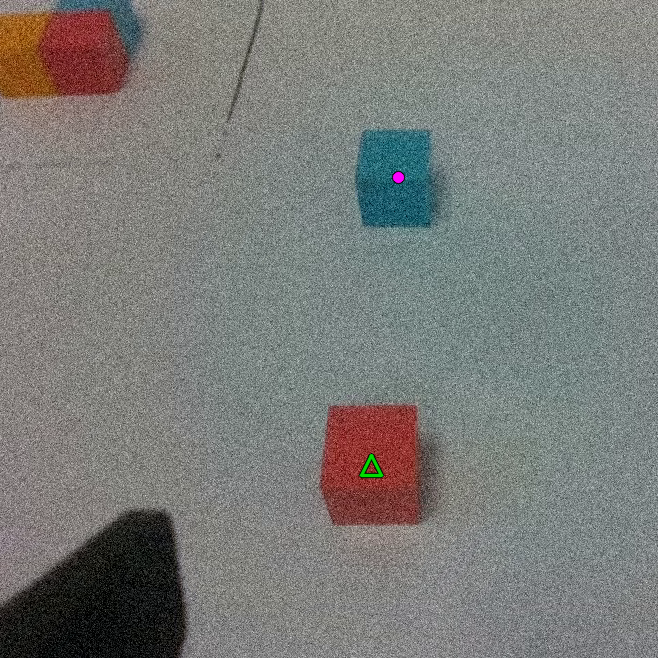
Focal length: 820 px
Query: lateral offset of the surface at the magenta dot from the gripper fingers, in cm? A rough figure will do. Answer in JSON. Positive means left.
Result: {"left_cm": 2}
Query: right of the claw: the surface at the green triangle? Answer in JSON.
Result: {"estimate": false}
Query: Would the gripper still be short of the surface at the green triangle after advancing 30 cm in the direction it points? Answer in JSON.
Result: {"estimate": false}
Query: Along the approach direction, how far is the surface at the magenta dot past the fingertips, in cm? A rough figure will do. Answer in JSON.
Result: {"estimate_cm": 35}
